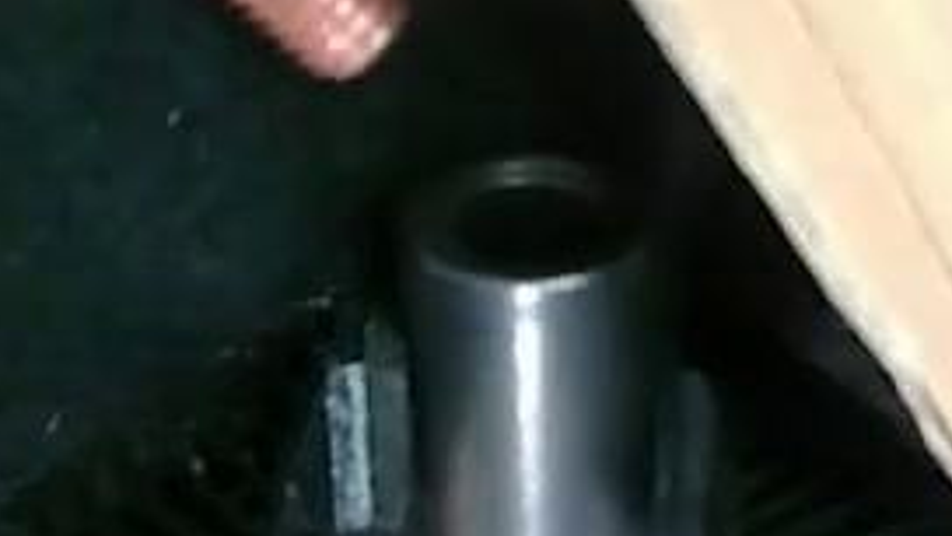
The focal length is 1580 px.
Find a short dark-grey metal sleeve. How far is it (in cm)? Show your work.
Location: (530, 355)
Edge pixels: (418, 420), (665, 392)
Span in the image = √((665 - 418)² + (420 - 392)²) = 249 px
Real span ≈ 1.8 cm
Depth = focal length × real span / span in the image = 1580 × 1.8 / 249 = 11.4 cm
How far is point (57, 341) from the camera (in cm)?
12.9
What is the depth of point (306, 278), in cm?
12.7
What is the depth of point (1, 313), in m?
0.128
